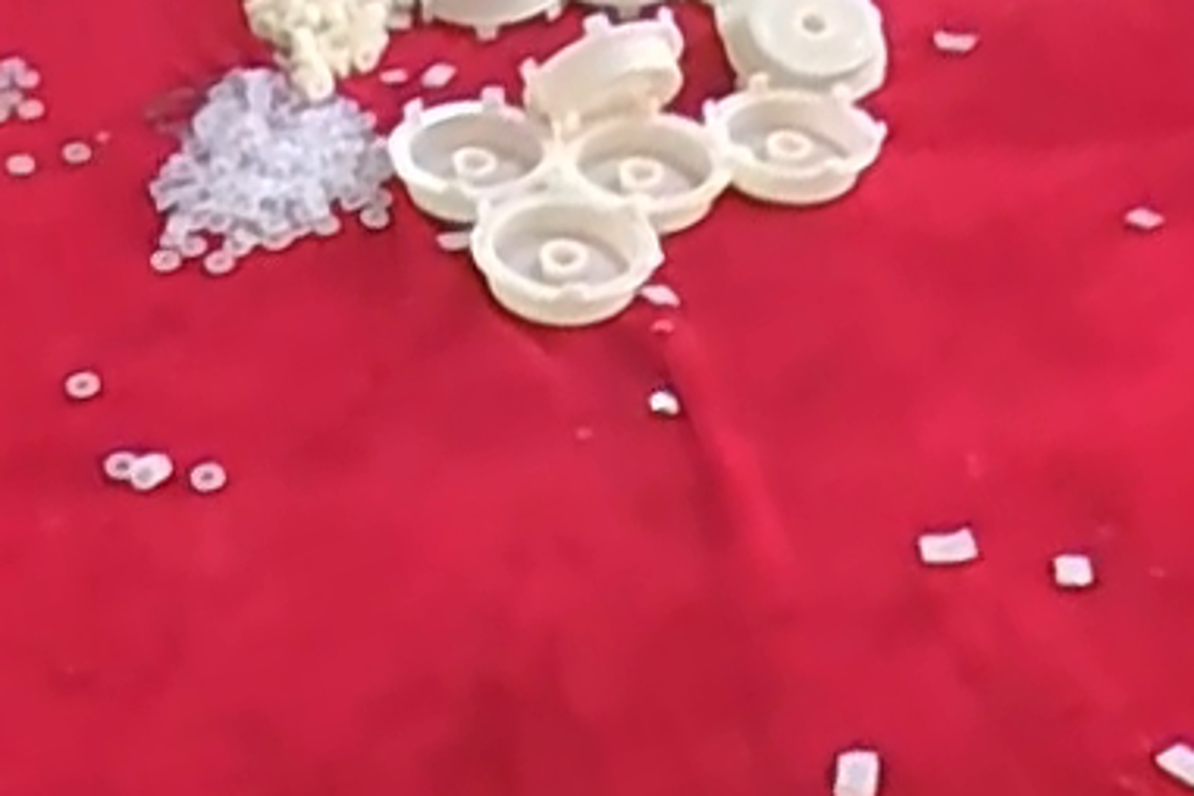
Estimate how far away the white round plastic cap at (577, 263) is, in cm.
57.3
